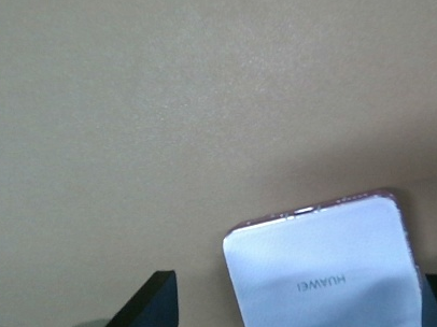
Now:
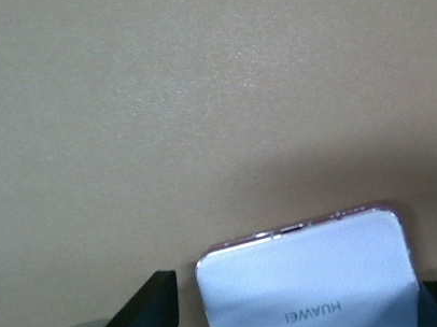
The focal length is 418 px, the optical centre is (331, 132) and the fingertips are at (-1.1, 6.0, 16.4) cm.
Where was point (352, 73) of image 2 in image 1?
[350, 75]
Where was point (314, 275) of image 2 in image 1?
[324, 252]
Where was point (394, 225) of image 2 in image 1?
[392, 210]
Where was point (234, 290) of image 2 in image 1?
[254, 262]
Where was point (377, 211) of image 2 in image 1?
[378, 197]
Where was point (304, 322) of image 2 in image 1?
[313, 291]
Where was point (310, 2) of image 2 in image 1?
[310, 14]
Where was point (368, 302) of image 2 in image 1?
[369, 276]
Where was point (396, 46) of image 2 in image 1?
[388, 49]
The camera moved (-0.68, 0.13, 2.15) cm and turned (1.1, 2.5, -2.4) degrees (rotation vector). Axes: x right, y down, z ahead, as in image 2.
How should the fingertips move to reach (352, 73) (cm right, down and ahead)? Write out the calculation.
In image 1: (350, 75)
Lens distortion: small
With the camera's turn undone = (350, 75) rotated by (-1.1, -2.5, 2.4) degrees = (334, 84)
Disparity in x = 334 - 352 = -18 px
Pixels from centre = 334 - 331 = 3 px
Depth = (focal length * move right - pixels from centre * move ahead) / disparity = (418 * (-0.68) - 3 * 2.15) / (-18) = (-284.24 - 6.45) / (-18) = -290.69 / (-18) = 16.1 cm
Right of the camera = (x - centre x) * depth / focal length = (352 - 331) * 16.1 / 418 = 0.8 cm
Down from the camera = (y - centre y) * depth / focal length = (73 - 132) * 16.1 / 418 = -2.3 cm
Offset = (right, down, depth) - fingertips = (0.8, -2.3, 16.1) - (-1.1, 6.0, 16.4) = (1.9, -8.3, -0.3) cm
Between the fingers? no
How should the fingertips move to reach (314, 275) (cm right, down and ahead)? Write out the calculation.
In image 1: (324, 252)
Lens distortion: small, but the point shifts too little to triangulate reliably
Estimated depth: about 14.6 cm
Right of the camera = (x - centre x) * depth / focal length = (314 - 331) * 14.6 / 418 = -0.6 cm
Down from the camera = (y - centre y) * depth / focal length = (275 - 132) * 14.6 / 418 = 5.0 cm
Offset = (right, down, depth) - fingertips = (-0.6, 5.0, 14.6) - (-1.1, 6.0, 16.4) = (0.5, -1.0, -1.8) cm
Between the fingers? maybe
